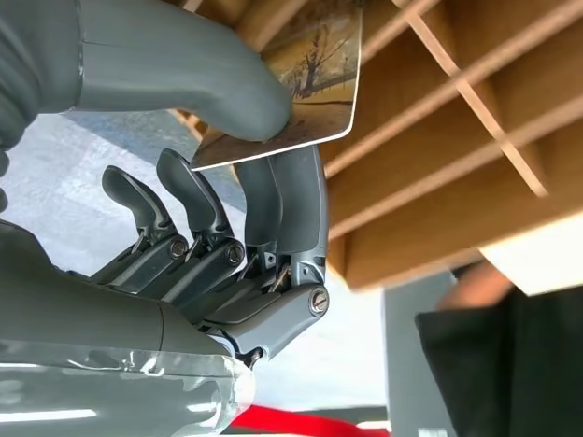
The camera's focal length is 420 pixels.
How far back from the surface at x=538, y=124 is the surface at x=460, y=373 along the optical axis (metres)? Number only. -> 0.458
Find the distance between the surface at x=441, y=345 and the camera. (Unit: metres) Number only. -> 0.599
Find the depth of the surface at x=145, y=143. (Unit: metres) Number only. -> 1.219
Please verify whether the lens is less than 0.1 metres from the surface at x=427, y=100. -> no
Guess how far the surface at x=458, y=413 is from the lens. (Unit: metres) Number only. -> 0.576
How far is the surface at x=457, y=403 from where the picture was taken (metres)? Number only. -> 0.579
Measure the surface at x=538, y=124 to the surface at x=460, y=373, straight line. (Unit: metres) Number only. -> 0.545
